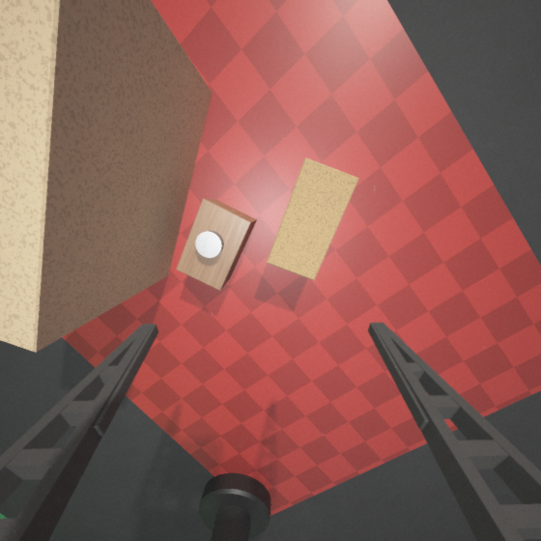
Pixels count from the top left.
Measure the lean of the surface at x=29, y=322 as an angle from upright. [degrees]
89°
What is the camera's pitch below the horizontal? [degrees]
74°
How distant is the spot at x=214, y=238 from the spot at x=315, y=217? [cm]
7.5 cm
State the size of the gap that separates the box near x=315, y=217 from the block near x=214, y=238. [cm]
2.1 cm
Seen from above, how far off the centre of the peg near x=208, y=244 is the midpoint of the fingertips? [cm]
5.4 cm
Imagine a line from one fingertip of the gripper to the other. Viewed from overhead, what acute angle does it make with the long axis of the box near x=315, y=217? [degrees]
70°
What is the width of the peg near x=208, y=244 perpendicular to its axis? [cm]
2.0 cm
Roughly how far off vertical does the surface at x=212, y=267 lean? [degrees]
90°
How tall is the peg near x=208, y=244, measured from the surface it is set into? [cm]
0.7 cm
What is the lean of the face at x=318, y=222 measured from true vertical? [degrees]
90°
